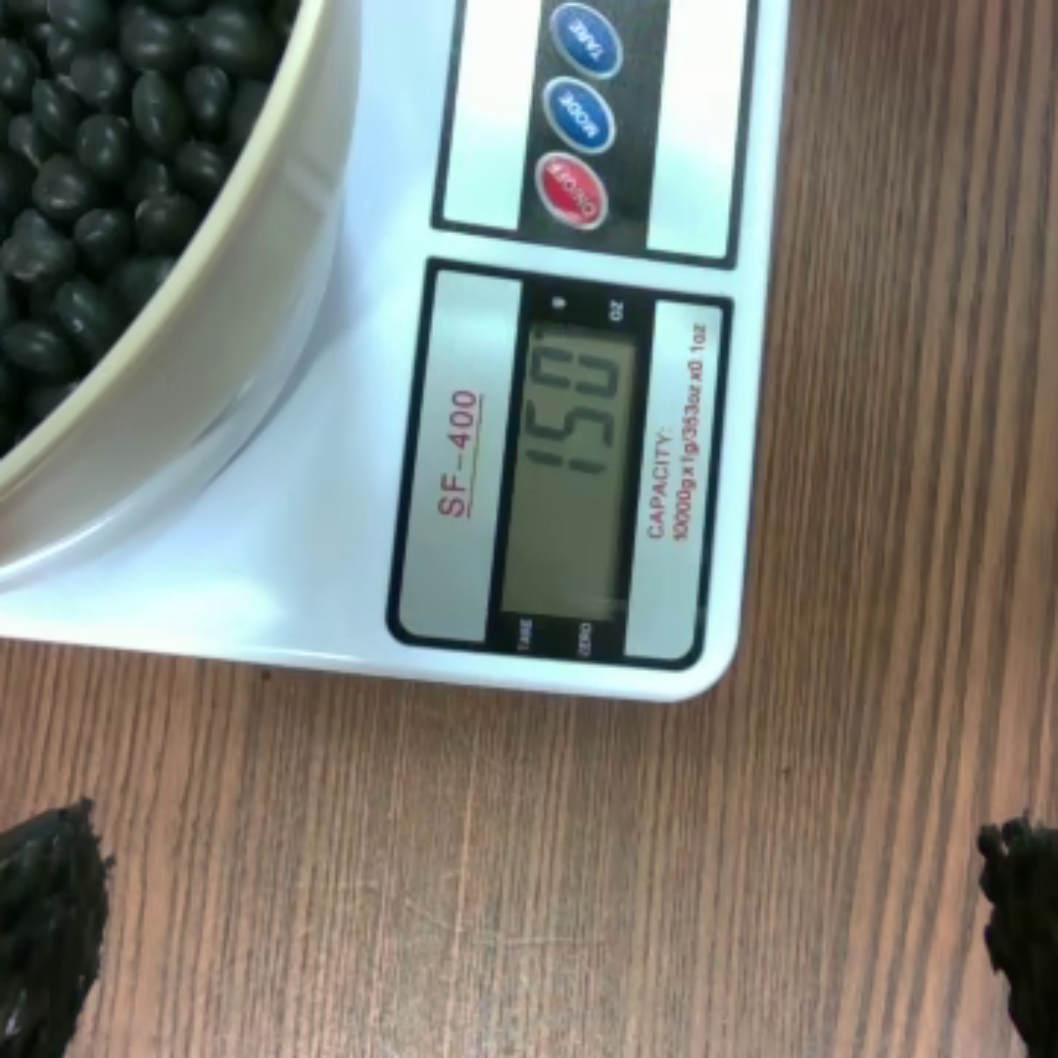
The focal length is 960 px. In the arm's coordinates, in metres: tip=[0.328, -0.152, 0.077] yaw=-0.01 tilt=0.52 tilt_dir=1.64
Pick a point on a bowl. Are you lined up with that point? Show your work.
Bowl: pixel (198, 365)
Spot straight below the gripper: (585, 738)
Error right in the picture: about -0.040 m
Error up in the picture: about 0.052 m
Picture right, in the arm's axes = (cos(yaw), sin(yaw)) = (cos(-0.01), sin(-0.01)) = (1.000, -0.010)
Picture up, in the arm's axes = (-sin(yaw), cos(yaw)) = (0.010, 1.000)
Move = error right * picture right + error up * picture up = -0.040 * (1.000, -0.010) + 0.052 * (0.010, 1.000) = (-0.039, 0.052) m
Goal = tip + move = (0.328, -0.152) + (-0.039, 0.052) = (0.289, -0.100) m
Distance to move = sqrt((-0.039)^2 + 0.052^2) = 0.065 m
Lined up (within 0.02 m)? 0.065 >= 0.02, so no
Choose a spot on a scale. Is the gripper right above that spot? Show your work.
Scale: pixel (471, 515)
Spot straight below the gripper: (585, 738)
Error right in the picture: about -0.020 m
Error up in the picture: about 0.041 m
Picture right, in the arm's axes = (cos(yaw), sin(yaw)) = (cos(-0.01), sin(-0.01)) = (1.000, -0.010)
Picture up, in the arm's axes = (-sin(yaw), cos(yaw)) = (0.010, 1.000)
Move = error right * picture right + error up * picture up = -0.020 * (1.000, -0.010) + 0.041 * (0.010, 1.000) = (-0.020, 0.041) m
Goal = tip + move = (0.328, -0.152) + (-0.020, 0.041) = (0.308, -0.111) m
Distance to move = sqrt((-0.020)^2 + 0.041^2) = 0.046 m
Lined up (within 0.02 m)? 0.046 >= 0.02, so no
